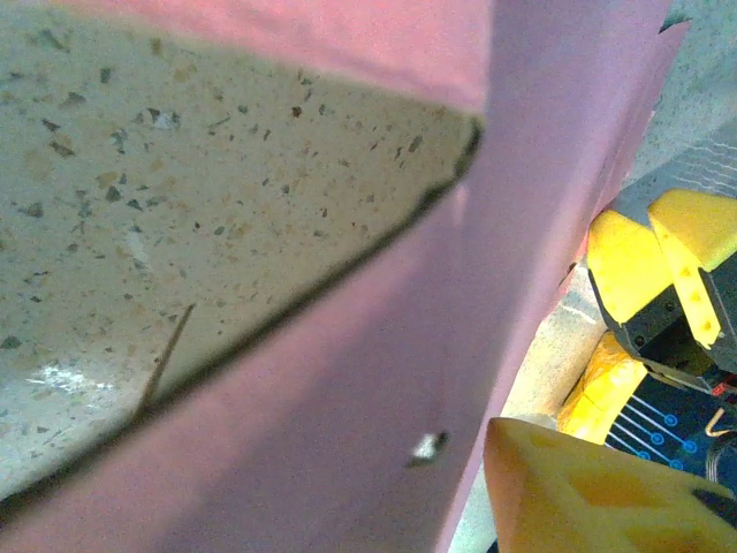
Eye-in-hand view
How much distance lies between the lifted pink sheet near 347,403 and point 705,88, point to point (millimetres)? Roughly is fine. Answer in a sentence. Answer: As the crow flies, the lifted pink sheet near 347,403 to point 705,88 is 297 millimeters.
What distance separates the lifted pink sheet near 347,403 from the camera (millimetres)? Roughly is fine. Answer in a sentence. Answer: Along the camera's viewing axis, the lifted pink sheet near 347,403 is 171 millimeters out.
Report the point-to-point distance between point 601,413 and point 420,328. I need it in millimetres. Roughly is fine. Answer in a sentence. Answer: The actual distance between point 601,413 and point 420,328 is close to 300 millimeters.
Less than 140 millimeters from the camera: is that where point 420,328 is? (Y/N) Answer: N
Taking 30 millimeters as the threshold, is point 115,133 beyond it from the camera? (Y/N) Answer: Y
